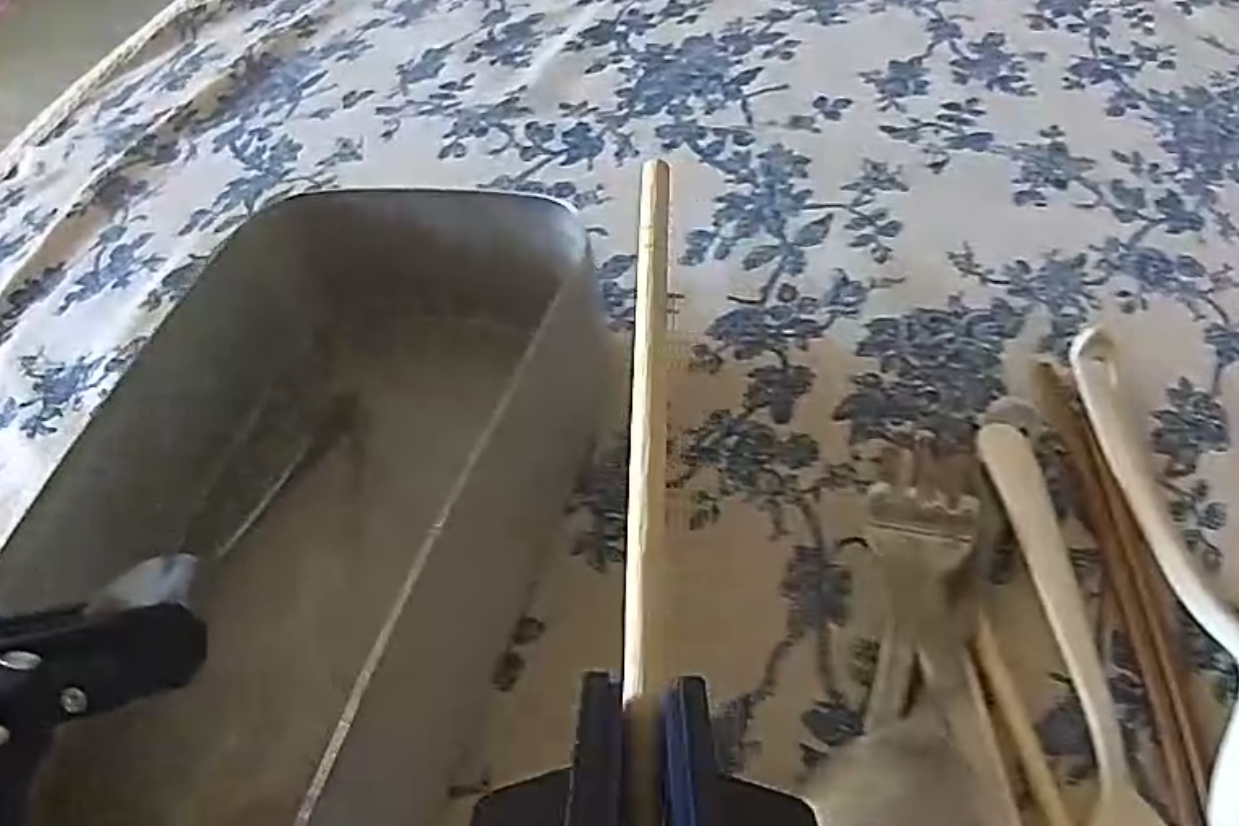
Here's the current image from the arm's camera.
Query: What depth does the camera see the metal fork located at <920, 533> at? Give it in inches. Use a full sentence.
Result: The photo places the metal fork located at <920, 533> at a depth of 9.3in.
